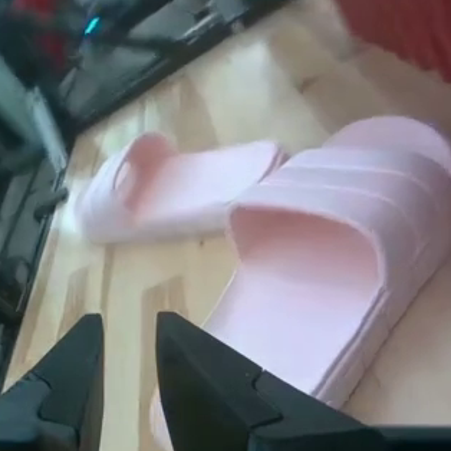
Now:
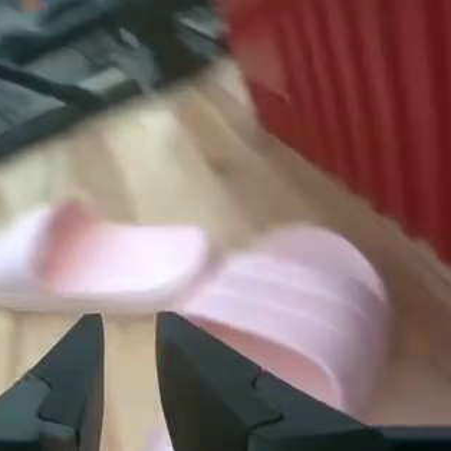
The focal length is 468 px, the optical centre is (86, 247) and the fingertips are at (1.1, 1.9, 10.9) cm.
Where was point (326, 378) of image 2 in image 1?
[368, 243]
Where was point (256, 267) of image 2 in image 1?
[310, 157]
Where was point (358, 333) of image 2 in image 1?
[410, 198]
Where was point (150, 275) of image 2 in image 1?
[223, 189]
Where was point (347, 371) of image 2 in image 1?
[391, 233]
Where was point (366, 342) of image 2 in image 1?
[420, 205]
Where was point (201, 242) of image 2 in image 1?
[275, 151]
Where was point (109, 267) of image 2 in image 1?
[187, 191]
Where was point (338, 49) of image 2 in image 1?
out of view
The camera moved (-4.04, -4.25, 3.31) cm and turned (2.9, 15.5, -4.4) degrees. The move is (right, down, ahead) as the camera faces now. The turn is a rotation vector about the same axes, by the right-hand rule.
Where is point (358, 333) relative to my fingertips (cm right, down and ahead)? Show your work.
In image 1: (410, 198)
Lens distortion: small
Without the rotation = (410, 198) rotated by (-2.9, -15.5, 4.4) degrees = (250, 244)
Disparity in x = 250 - 358 = -108 px
Pixels from centre = 250 - 86 = 164 px
Depth = (focal length × move right - pixels from centre × move ahead) / disparity = (468 × (-4.04) - 164 × 3.31) / (-108) = (-1890.72 - 542.84) / (-108) = -2433.56 / (-108) = 22.5 cm
Right of the camera = (x - centre x) × depth / focal length = (358 - 86) × 22.5 / 468 = 13.1 cm
Down from the camera = (y - centre y) × depth / focal length = (333 - 247) × 22.5 / 468 = 4.1 cm
Offset = (right, down, depth) - fingertips = (13.1, 4.1, 22.5) - (1.1, 1.9, 10.9) = (12.0, 2.2, 11.6) cm
Is that point where the fingertips would close? no
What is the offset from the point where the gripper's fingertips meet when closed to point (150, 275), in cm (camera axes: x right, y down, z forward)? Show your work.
In image 1: (223, 189)
Lens distortion: small
Without the rotation = (223, 189) rotated by (-2.9, -15.5, 4.4) degrees = (95, 220)
Disparity in x = 95 - 150 = -55 px
Pixels from centre = 95 - 86 = 9 px
Depth = (focal length × move right - pixels from centre × move ahead) / disparity = (468 × (-4.04) - 9 × 3.31) / (-55) = (-1890.72 - 29.79) / (-55) = -1920.51 / (-55) = 34.9 cm
Right of the camera = (x - centre x) × depth / focal length = (150 - 86) × 34.9 / 468 = 4.8 cm
Down from the camera = (y - centre y) × depth / focal length = (275 - 247) × 34.9 / 468 = 2.1 cm
Offset = (right, down, depth) - fingertips = (4.8, 2.1, 34.9) - (1.1, 1.9, 10.9) = (3.7, 0.2, 24.0) cm
Is that point where the fingertips would close? no
